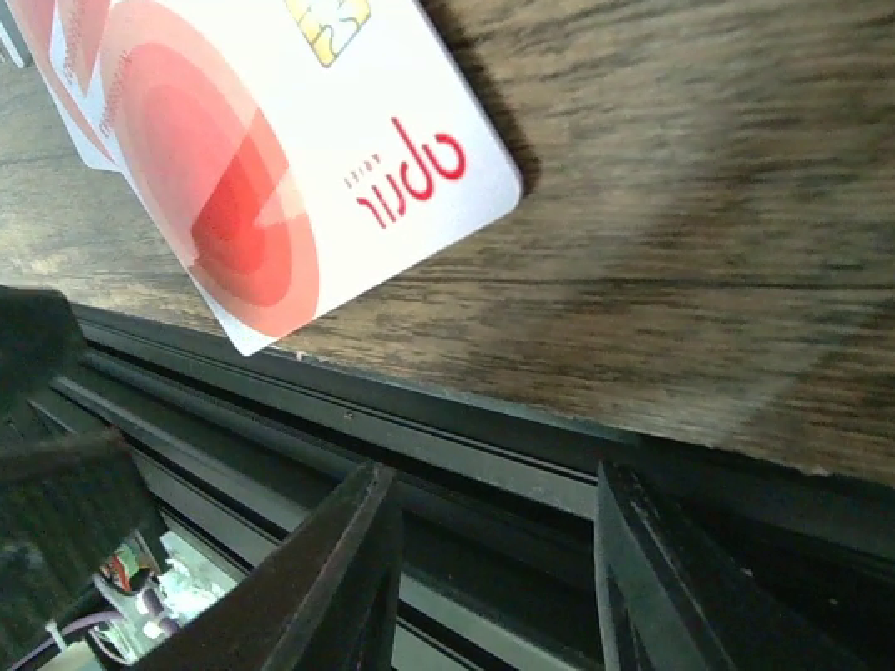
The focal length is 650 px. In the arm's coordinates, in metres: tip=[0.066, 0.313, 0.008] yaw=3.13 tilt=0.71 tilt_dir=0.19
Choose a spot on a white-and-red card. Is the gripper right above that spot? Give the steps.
White-and-red card: pixel (237, 52)
Where the gripper would land: (555, 451)
Error right in the picture: about -0.038 m
Error up in the picture: about 0.060 m
Picture right, in the arm's axes = (cos(yaw), sin(yaw)) = (cos(3.13), sin(3.13)) = (-1.000, 0.012)
Picture up, in the arm's axes = (-sin(yaw), cos(yaw)) = (-0.012, -1.000)
Move = error right * picture right + error up * picture up = -0.038 * (-1.000, 0.012) + 0.060 * (-0.012, -1.000) = (0.037, -0.060) m
Target = tip + move = (0.066, 0.313) + (0.037, -0.060) = (0.103, 0.253) m
Distance to move = sqrt(0.037^2 + (-0.060)^2) = 0.070 m
Lined up (within 0.02 m)? 0.070 >= 0.02, so no
